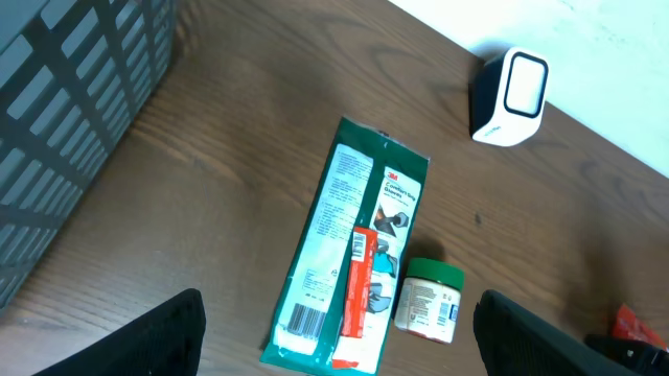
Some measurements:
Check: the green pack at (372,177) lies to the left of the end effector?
no
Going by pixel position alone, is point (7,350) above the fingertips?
no
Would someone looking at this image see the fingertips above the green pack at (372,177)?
no
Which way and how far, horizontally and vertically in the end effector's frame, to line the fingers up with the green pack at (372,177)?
0.045 meters to the right, 0.106 meters down
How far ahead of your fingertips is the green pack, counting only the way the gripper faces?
approximately 0.324 meters
